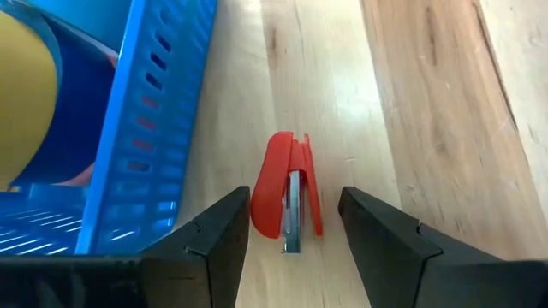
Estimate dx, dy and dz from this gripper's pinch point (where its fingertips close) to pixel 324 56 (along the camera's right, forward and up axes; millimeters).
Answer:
(9, 2, 60)

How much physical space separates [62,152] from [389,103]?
0.397 feet

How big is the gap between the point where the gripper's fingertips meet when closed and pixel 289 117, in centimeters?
3.6

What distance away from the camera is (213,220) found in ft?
0.250

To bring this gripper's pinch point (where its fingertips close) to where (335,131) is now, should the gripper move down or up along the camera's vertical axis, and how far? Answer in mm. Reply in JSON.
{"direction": "up", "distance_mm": 29}

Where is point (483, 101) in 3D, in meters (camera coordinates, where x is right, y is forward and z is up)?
(0.073, 0.096, 0.020)

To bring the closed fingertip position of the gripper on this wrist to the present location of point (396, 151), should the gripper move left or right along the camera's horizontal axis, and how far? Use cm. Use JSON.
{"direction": "right", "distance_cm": 3.4}

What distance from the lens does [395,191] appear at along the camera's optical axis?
0.099m

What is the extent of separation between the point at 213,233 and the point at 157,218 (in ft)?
0.142

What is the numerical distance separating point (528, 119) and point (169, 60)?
4.90 inches

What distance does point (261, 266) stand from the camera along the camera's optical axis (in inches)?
4.19

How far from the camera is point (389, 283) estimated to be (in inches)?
2.85

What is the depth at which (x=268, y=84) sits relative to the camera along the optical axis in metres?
0.115

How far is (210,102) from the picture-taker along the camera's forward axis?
0.120 metres

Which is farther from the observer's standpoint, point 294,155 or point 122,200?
point 294,155

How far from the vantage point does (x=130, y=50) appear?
0.080 m

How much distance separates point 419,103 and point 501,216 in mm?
46

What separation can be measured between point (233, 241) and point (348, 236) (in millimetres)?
45

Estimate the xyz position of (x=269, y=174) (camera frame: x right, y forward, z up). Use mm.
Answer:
(-2, 100, -6)

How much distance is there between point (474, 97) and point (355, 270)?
0.244 feet

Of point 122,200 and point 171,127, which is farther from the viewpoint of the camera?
point 171,127

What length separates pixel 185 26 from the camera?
10.4 cm

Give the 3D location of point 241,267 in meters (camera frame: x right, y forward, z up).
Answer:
(-0.011, 0.084, -0.033)

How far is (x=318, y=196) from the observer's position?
4.14 inches
